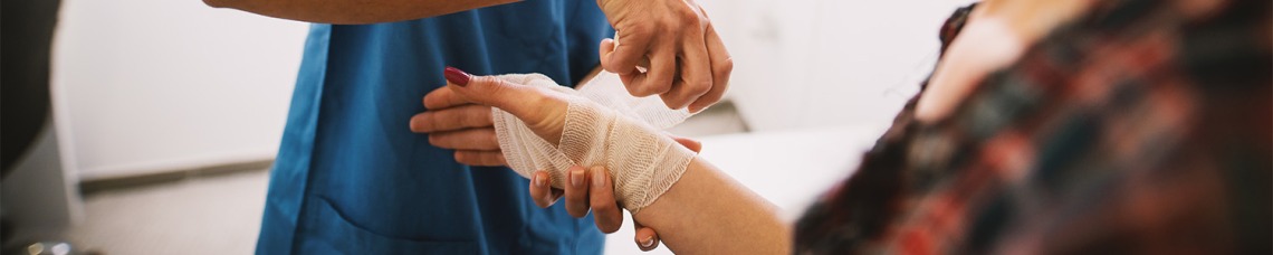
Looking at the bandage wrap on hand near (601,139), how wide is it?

82 millimeters

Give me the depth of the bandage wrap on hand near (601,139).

682 millimeters

